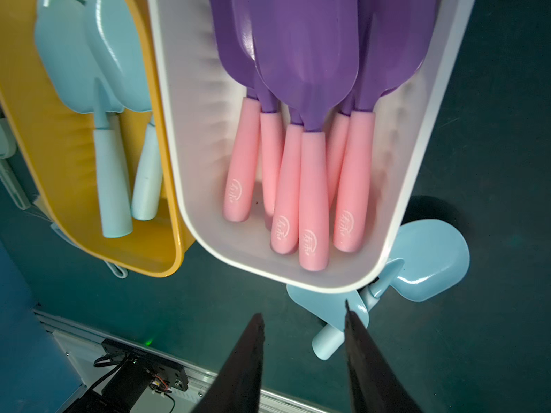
the purple shovels at (309, 65) lateral position vs fingertips:
right 0.5 centimeters
the purple shovels at (309, 65) depth along approach from the jaw tips:
10.5 centimeters
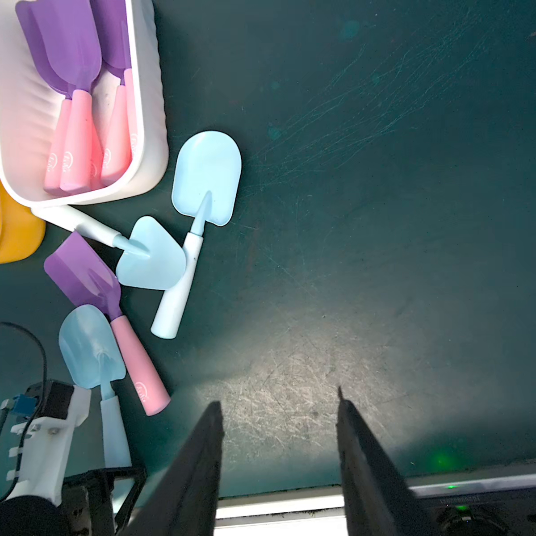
the white tub at (21, 139) lateral position vs fingertips:
left 27.0 centimeters
the white tub at (21, 139) depth along approach from the jaw tips:
27.2 centimeters
